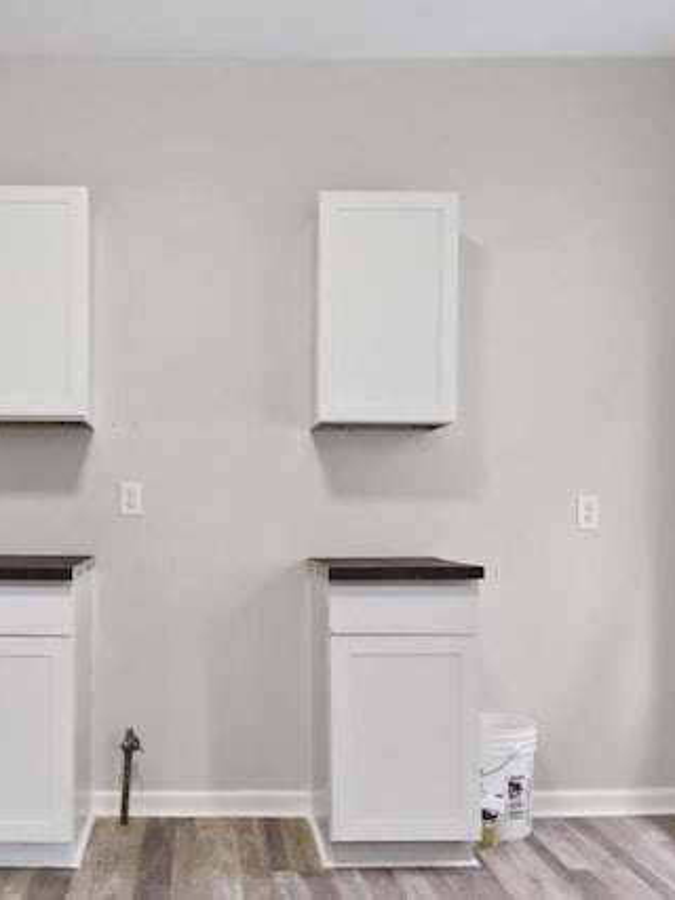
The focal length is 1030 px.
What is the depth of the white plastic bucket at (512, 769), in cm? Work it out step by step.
Endpoints: (508, 714), (508, 841)
Real span ≈ 38.9 cm
Span in the image = 841 - 714 = 127 px
Depth = focal length * real span / span in the image = 1030 * 38.9 / 127 = 315.5 cm
